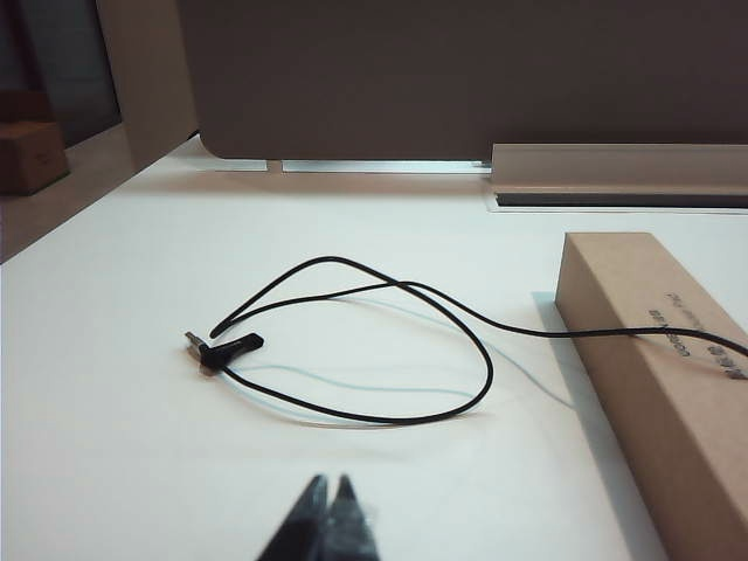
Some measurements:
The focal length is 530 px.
(1) In which lateral direction, left or right, does the cardboard box at pixel (666, 352) sit relative to the gripper?
Solution: Right
(2) Tell me the along-axis distance from the gripper's tips to the cardboard box at pixel (666, 352). Give it in millimeters. No need to be exact.
Solution: 167 mm
